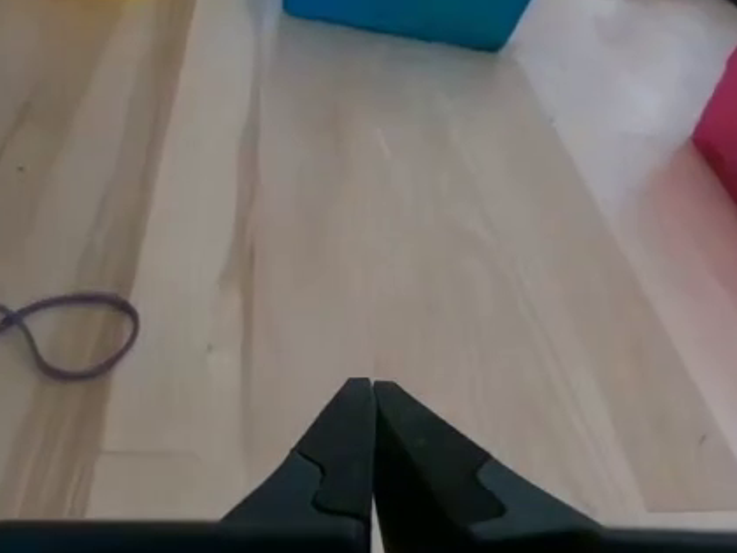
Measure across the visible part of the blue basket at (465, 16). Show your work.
True span ≈ 15.6 cm
Edges: (299, 17), (520, 17)
Span in pixels = 520 - 299 = 221 px
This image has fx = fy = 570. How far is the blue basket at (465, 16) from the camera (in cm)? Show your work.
Distance from the camera = focal length * true span / span in pixels = 570 * 15.6 / 221 = 40.2 cm
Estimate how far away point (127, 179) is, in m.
0.265
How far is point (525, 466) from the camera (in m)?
0.202
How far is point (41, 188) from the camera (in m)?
0.252
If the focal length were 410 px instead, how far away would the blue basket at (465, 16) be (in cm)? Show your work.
Distance from the camera = focal length * true span / span in pixels = 410 * 15.6 / 221 = 28.9 cm
